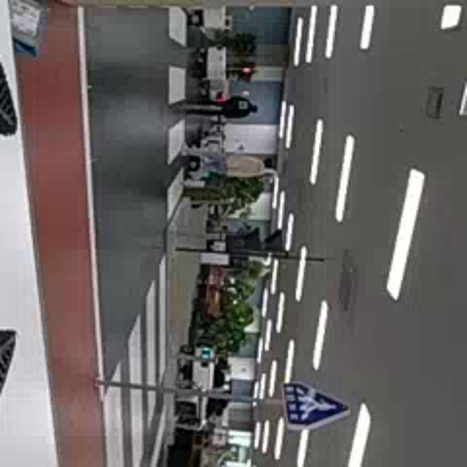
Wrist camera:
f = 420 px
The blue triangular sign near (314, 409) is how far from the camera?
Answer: The blue triangular sign near (314, 409) sits about 3141 mm away.
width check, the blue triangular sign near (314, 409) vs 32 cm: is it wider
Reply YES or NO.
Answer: YES
